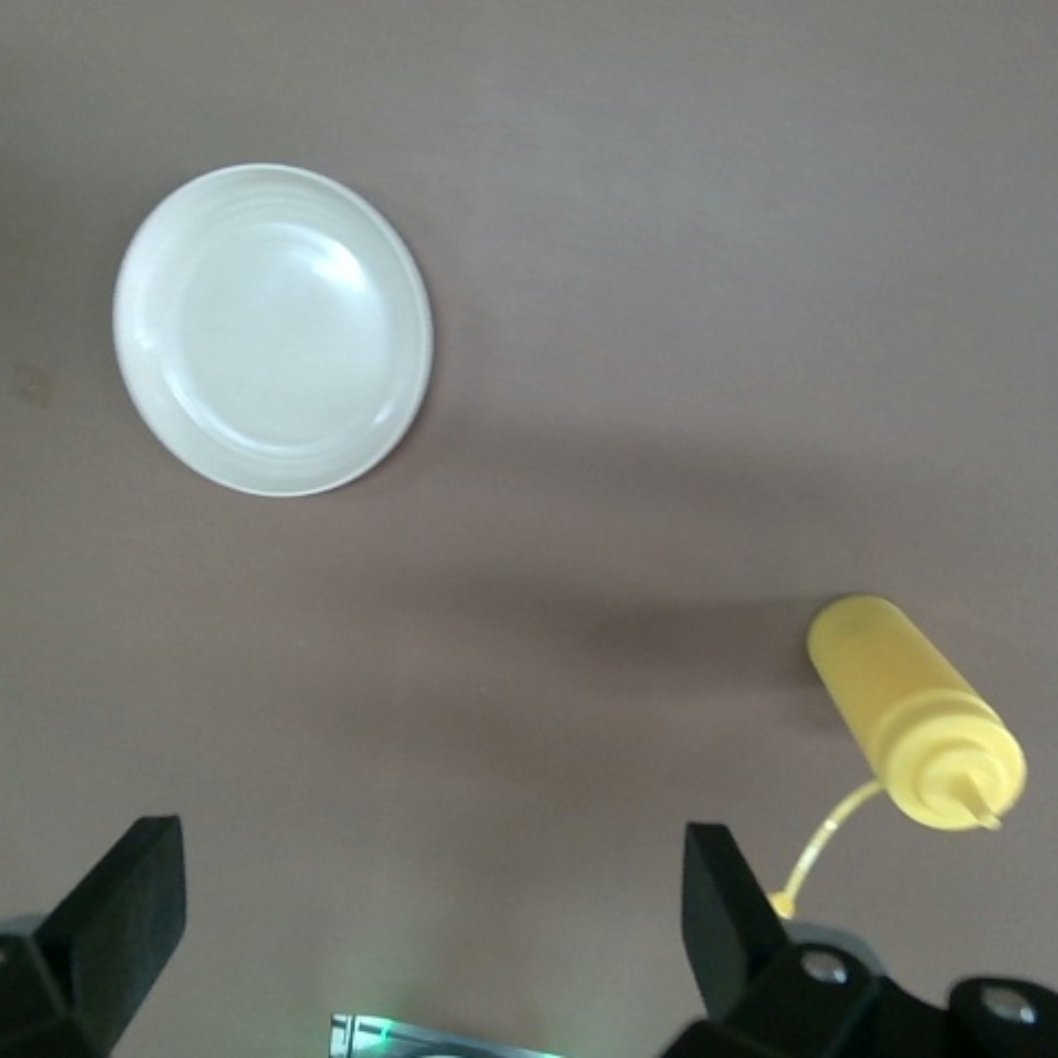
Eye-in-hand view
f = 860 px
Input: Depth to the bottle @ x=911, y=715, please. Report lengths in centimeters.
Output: 40.4cm.
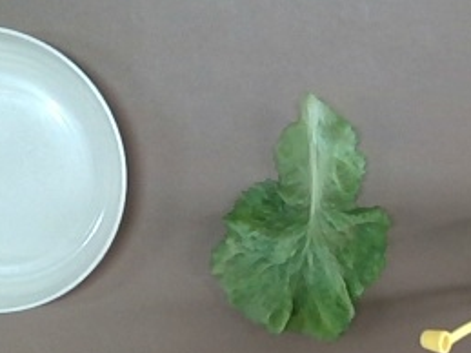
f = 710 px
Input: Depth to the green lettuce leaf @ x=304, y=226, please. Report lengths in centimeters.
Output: 49.1cm.
